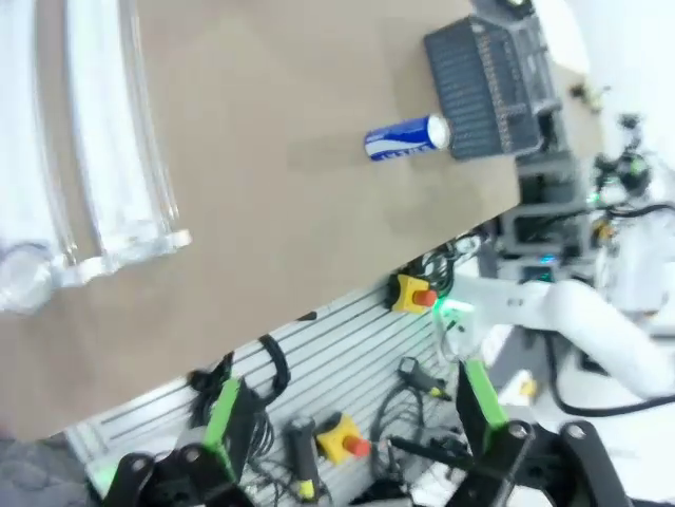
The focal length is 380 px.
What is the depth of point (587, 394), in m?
2.582
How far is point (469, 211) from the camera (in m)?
0.819
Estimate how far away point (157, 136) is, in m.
0.390
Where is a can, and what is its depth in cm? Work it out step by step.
Location: (406, 137)
Endpoints: (404, 120), (410, 154)
Apparent span = √((410 − 404)² + (154 − 120)²) = 35 px
Physical span ≈ 5.2 cm
Depth = focal length × physical span / apparent span = 380 × 5.2 / 35 = 56.5 cm
